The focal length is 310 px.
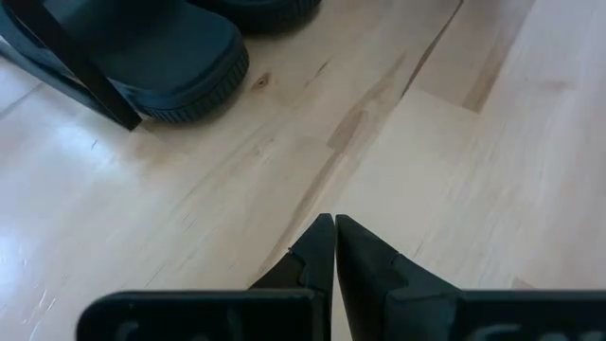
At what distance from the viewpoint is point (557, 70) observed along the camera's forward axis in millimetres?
249

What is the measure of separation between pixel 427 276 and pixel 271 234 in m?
0.131

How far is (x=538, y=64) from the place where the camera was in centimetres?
25.2

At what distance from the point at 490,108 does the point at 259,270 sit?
0.204m

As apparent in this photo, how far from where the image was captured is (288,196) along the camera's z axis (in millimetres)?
197

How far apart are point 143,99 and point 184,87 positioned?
27 millimetres

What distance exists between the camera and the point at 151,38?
21.5 cm

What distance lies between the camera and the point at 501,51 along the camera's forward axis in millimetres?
260

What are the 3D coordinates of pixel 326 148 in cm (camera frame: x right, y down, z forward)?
(1.4, -1.7, 21.5)

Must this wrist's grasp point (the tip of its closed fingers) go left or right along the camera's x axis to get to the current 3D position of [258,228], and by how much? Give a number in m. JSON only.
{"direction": "left", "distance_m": 0.039}

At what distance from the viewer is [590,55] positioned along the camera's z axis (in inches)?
10.11

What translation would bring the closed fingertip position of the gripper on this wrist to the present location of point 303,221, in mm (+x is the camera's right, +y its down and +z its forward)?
(-12, 10, 80)

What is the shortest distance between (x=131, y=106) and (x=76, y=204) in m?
0.073

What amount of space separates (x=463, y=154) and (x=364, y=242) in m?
0.164

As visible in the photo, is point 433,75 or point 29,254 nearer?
point 29,254

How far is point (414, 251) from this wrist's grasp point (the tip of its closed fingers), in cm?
9.2

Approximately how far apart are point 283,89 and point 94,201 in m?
0.154

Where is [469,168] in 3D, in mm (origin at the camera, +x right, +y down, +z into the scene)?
(110, -3, 206)

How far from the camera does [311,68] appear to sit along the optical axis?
0.254 metres

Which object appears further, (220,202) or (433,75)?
(433,75)

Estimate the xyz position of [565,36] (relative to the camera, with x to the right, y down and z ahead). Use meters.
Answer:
(0.230, -0.121, 0.269)

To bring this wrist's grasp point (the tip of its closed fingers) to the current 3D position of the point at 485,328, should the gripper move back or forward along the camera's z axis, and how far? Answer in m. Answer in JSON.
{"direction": "back", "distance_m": 0.074}

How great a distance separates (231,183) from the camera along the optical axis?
203 millimetres

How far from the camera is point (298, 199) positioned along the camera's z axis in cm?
19.7

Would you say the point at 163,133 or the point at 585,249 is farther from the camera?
the point at 163,133
